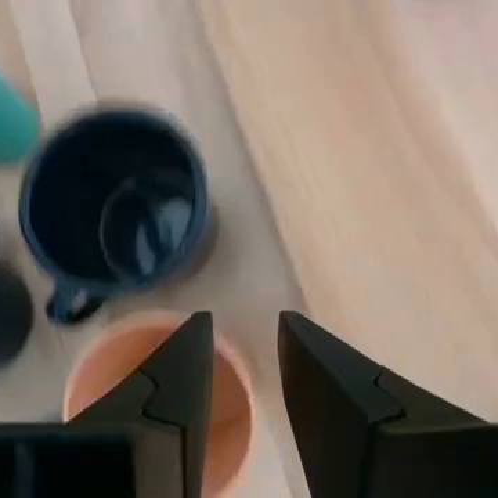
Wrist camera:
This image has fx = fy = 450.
toward the navy mug near (116, 209), the camera-relative depth direction for the orange cup near (140, 332): farther
The way the navy mug near (116, 209) must go, vertically in the frame, to land at the orange cup near (140, 332) is down.
The vertical direction in the picture that takes the navy mug near (116, 209) to the handle near (72, 305) is down.
to get centred horizontally in the frame, the navy mug near (116, 209) needs to go right.
